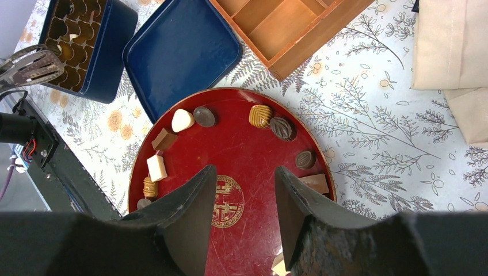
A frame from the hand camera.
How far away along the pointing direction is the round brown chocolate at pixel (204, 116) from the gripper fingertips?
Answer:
The round brown chocolate at pixel (204, 116) is 16.3 centimeters ahead.
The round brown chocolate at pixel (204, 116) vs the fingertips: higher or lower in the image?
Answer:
In the image, the round brown chocolate at pixel (204, 116) appears higher than the fingertips.
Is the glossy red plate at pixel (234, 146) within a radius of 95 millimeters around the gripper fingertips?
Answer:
no
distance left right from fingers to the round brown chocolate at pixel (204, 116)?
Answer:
Approximately 5.7 centimeters to the left.
